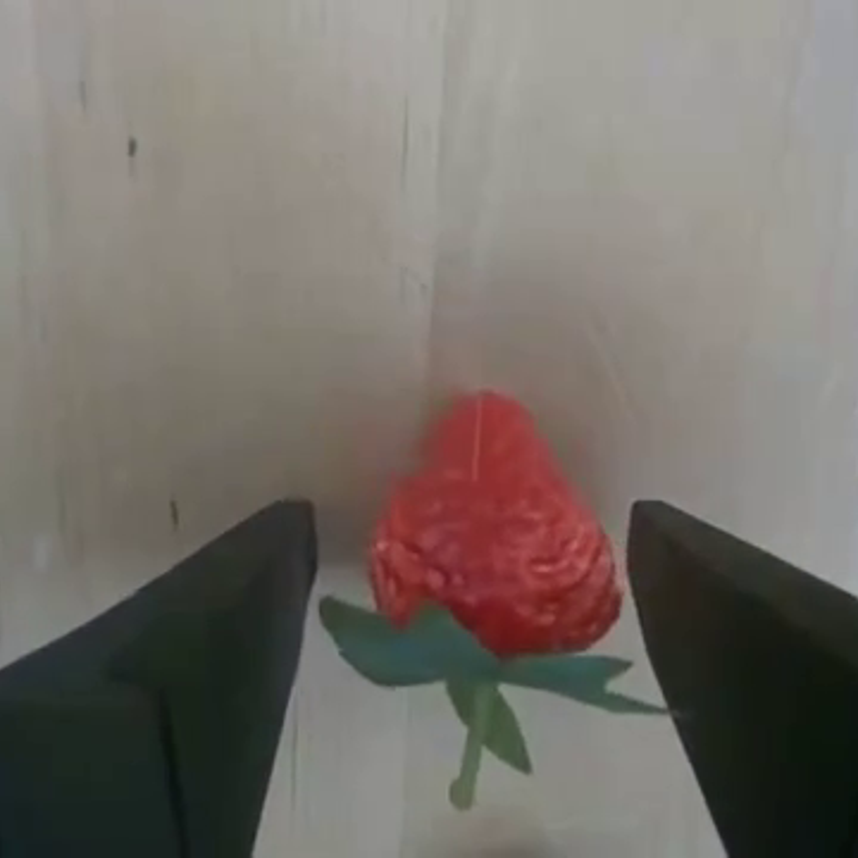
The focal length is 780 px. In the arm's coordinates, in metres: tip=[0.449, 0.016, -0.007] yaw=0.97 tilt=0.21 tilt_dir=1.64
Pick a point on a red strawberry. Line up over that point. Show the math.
Red strawberry: pixel (494, 549)
Spot straight below the gripper: (472, 563)
Offset right in the image ≈ -0.003 m
Offset up in the image ≈ 0.009 m
Image right, in the arm's axes = (cos(yaw), sin(yaw)) = (cos(0.97), sin(0.97)) = (0.565, 0.825)
Image up, in the arm's axes = (-sin(yaw), cos(yaw)) = (-0.825, 0.565)
Move = offset right × image right + offset up × image up = -0.003 × (0.565, 0.825) + 0.009 × (-0.825, 0.565) = (-0.009, 0.003) m
Target = tip + move = (0.449, 0.016) + (-0.009, 0.003) = (0.440, 0.019) m
Length of the move = √((-0.009)² + 0.003²) = 0.009 m
Already lined up (within 0.02 m)? 0.009 < 0.02, so yes
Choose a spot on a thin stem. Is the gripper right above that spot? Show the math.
Thin stem: pixel (461, 790)
Spot straight below the gripper: (472, 563)
Offset right in the image ≈ 0.002 m
Offset up in the image ≈ -0.041 m
Image right, in the arm's axes = (cos(yaw), sin(yaw)) = (cos(0.97), sin(0.97)) = (0.565, 0.825)
Image up, in the arm's axes = (-sin(yaw), cos(yaw)) = (-0.825, 0.565)
Move = offset right × image right + offset up × image up = 0.002 × (0.565, 0.825) + (-0.041) × (-0.825, 0.565) = (0.035, -0.022) m
Target = tip + move = (0.449, 0.016) + (0.035, -0.022) = (0.484, -0.006) m
Length of the move = √(0.035² + (-0.022)²) = 0.041 m
Lined up (within 0.02 m)? 0.041 ≥ 0.02, so no
